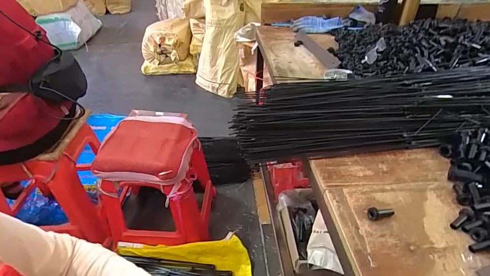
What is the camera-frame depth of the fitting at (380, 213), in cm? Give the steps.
Edges: (366, 212), (394, 212)
True size across the view ≈ 4.2 cm
Apparent size = 394 - 366 = 28 px
Focal length ≈ 290 px
Depth = focal length · true size / apparent size = 290 · 4.2 / 28 = 43.5 cm
